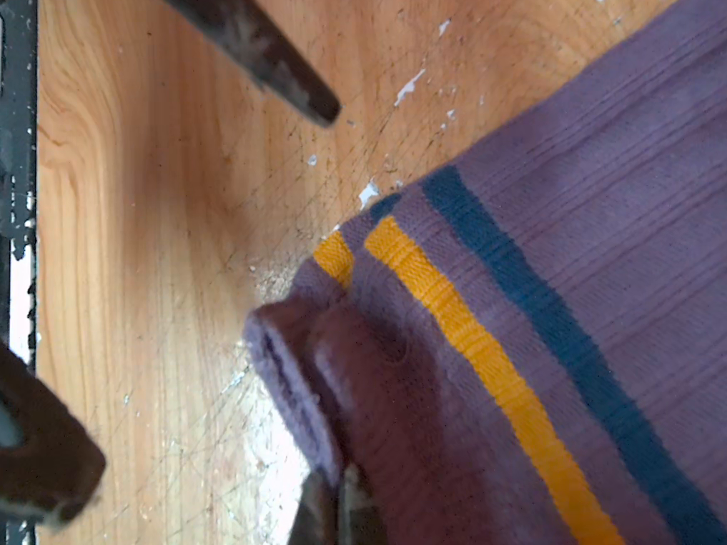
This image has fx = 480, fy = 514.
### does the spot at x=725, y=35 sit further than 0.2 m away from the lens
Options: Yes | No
No

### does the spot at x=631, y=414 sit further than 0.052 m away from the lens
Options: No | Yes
Yes

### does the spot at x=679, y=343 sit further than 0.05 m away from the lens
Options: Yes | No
Yes

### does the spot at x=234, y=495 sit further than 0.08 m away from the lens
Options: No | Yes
Yes

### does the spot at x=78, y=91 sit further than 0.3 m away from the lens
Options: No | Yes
No

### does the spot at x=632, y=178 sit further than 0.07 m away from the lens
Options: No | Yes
Yes

